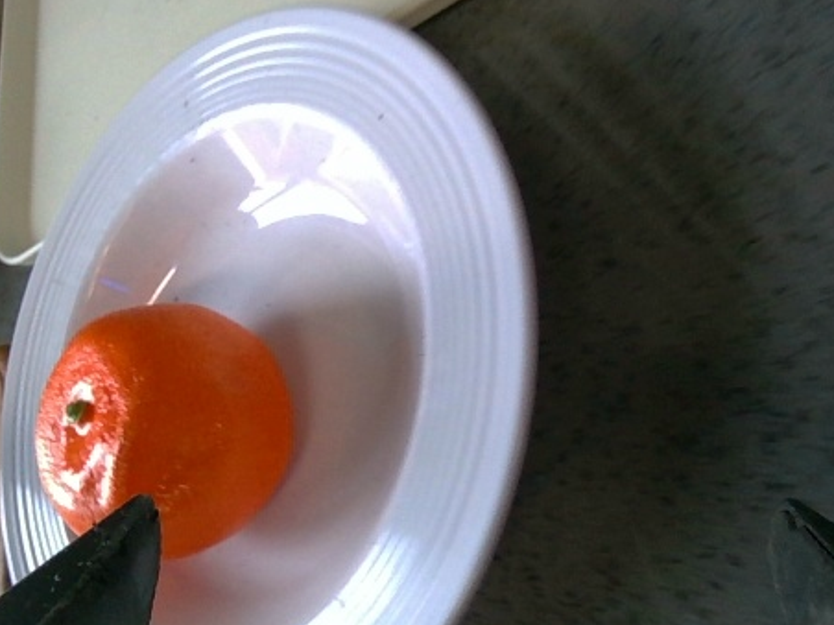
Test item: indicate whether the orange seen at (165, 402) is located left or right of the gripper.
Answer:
left
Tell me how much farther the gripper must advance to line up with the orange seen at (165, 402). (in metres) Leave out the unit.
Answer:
0.078
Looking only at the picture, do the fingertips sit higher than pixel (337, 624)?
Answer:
yes
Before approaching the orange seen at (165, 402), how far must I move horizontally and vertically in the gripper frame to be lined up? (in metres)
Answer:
0.068 to the left, 0.033 down
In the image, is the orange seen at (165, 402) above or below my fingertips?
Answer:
above
